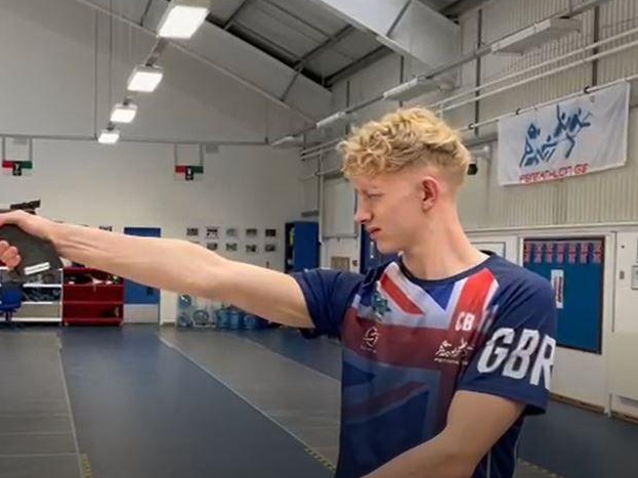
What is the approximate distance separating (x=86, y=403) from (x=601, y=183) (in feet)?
21.3

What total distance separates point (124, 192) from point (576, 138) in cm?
1245

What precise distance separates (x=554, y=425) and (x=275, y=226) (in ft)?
41.4

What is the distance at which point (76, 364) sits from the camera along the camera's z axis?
1233 cm

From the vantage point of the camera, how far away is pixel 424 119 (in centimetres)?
163

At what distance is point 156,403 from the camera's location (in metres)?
9.50

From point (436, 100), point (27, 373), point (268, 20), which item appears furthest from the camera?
point (268, 20)

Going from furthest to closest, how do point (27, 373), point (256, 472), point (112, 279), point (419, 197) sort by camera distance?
1. point (112, 279)
2. point (27, 373)
3. point (256, 472)
4. point (419, 197)

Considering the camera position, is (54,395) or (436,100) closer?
(54,395)

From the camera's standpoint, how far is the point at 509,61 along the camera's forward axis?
38.2 feet

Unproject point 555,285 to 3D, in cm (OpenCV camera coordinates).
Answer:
(299, 58, 1053)

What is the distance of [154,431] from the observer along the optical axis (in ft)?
26.4

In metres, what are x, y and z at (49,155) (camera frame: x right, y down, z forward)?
(-6.37, -1.99, 19.14)

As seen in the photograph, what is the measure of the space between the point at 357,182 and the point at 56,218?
18.2m

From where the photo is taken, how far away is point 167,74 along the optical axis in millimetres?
19779

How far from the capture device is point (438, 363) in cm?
157

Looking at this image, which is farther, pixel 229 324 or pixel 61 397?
pixel 229 324

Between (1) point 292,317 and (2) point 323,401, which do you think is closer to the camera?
(1) point 292,317

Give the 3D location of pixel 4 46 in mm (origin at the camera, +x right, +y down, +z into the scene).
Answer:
(-7299, -4473, 18739)

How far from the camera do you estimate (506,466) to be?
1.61 meters

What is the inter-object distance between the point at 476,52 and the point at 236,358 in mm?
6303

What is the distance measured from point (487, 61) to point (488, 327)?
1119 cm

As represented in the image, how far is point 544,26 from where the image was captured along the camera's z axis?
9.14 meters
